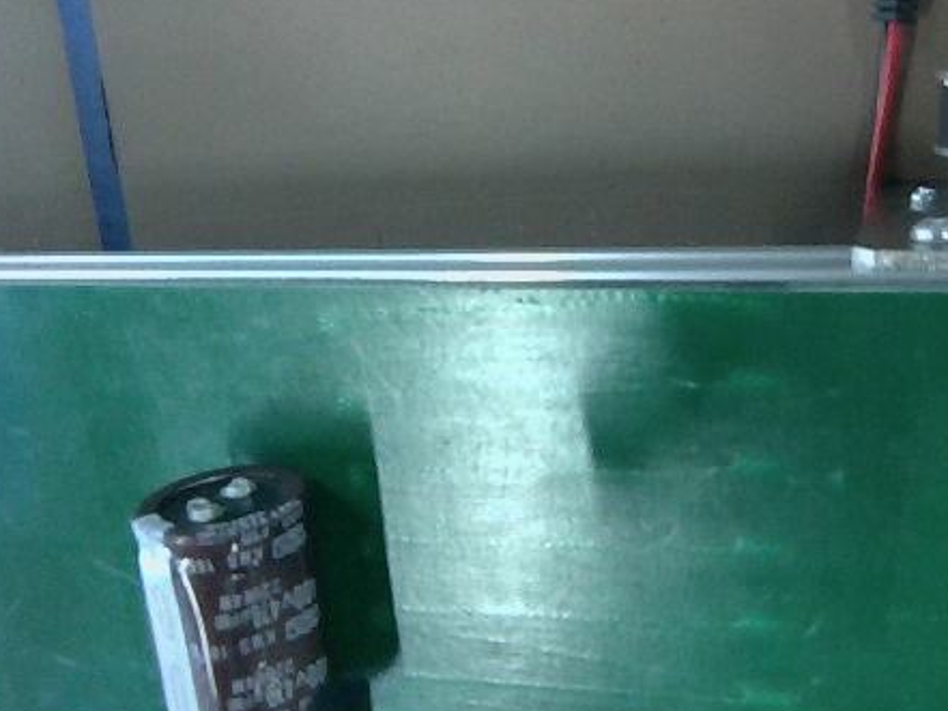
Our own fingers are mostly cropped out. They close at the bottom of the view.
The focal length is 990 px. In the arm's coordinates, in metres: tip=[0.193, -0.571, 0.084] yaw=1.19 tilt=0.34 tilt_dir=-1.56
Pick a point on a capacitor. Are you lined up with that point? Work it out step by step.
Capacitor: at (231, 585)
Where the gripper would land: (690, 652)
Error right in the picture ~ -0.080 m
Error up in the picture ~ 0.010 m
Picture right, in the arm's axes = (cos(yaw), sin(yaw)) = (cos(1.19), sin(1.19)) = (0.372, 0.928)
Picture up, in the arm's axes = (-sin(yaw), cos(yaw)) = (-0.928, 0.372)
Move = error right * picture right + error up * picture up = -0.080 * (0.372, 0.928) + 0.010 * (-0.928, 0.372) = (-0.039, -0.071) m
New position = tip + move = (0.193, -0.571) + (-0.039, -0.071) = (0.154, -0.642) m
Length of the move = sqrt((-0.039)**2 + (-0.071)**2) = 0.081 m
Lined up (within 0.02 m)? 0.081 >= 0.02, so no
